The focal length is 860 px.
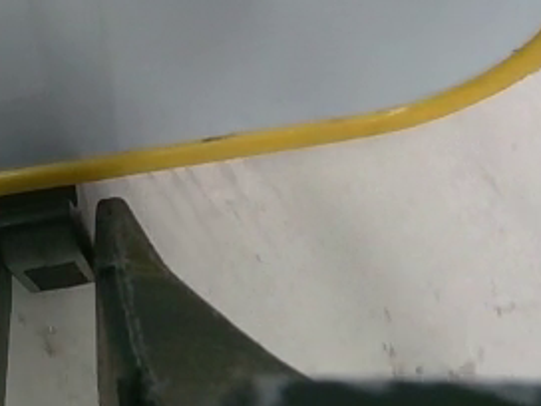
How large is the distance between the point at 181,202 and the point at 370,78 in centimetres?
4.1

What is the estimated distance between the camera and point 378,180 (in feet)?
0.548

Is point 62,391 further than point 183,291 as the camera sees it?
Yes

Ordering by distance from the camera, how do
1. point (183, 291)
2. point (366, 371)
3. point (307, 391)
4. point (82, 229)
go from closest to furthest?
point (307, 391) < point (183, 291) < point (82, 229) < point (366, 371)

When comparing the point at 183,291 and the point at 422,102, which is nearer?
the point at 183,291

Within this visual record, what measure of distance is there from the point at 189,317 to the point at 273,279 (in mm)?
73

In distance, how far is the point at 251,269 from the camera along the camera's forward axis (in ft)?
0.536

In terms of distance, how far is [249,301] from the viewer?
0.164 metres

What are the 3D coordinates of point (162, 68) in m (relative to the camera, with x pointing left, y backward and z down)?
(0.015, -0.122, -0.019)

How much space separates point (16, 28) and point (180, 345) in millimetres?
46

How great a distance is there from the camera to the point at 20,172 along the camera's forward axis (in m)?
0.137

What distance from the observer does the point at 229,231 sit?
0.529 feet

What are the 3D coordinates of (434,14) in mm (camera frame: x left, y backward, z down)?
(-22, -126, -27)

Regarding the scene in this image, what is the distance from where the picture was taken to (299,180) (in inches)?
6.43

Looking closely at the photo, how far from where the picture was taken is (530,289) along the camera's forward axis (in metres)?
0.177

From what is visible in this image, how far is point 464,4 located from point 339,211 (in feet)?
0.169

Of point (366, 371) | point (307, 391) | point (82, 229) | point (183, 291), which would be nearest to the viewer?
point (307, 391)

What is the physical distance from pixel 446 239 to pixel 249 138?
4.7 centimetres

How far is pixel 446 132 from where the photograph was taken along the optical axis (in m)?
0.169

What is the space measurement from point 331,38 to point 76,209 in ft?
0.153

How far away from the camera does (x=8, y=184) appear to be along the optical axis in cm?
13.9

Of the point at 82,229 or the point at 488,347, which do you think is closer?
the point at 82,229

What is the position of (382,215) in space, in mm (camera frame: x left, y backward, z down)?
(-20, -168, 2)
